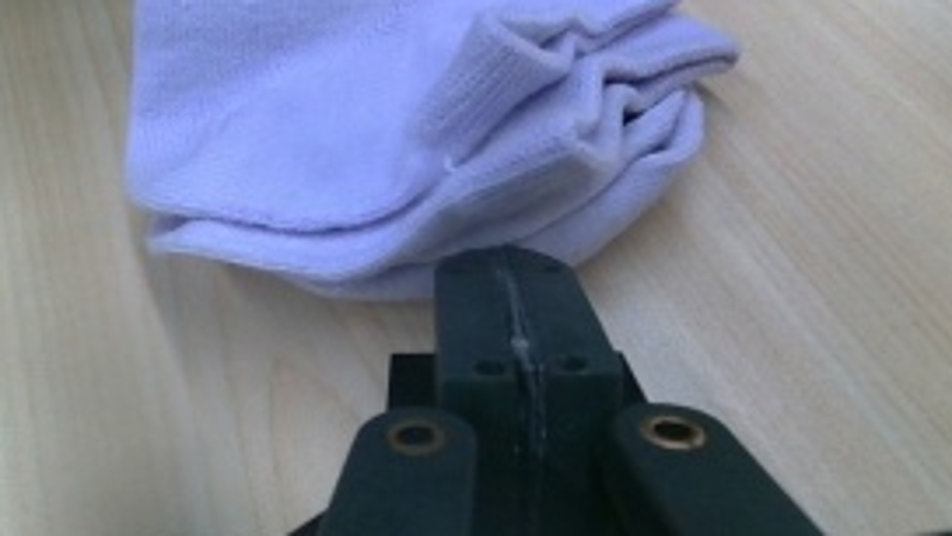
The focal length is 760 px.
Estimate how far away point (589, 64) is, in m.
0.097
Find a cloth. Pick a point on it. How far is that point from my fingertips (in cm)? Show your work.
Where the fingertips would meet: at (489, 313), depth ≈ 11.2 cm
Cloth: at (421, 61), depth ≈ 11.4 cm
Ahead = object depth - fingertip depth = 11.4 - 11.2 = 0.2 cm
Right of the fingertips ≈ -1.0 cm
Down from the fingertips ≈ -3.8 cm
Straight-line distance = √(ahead² + right² + down²) = √(0.2² + (-1.0)² + (-3.8)²) = 3.9 cm
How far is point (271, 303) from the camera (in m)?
0.124
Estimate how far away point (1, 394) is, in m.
0.120
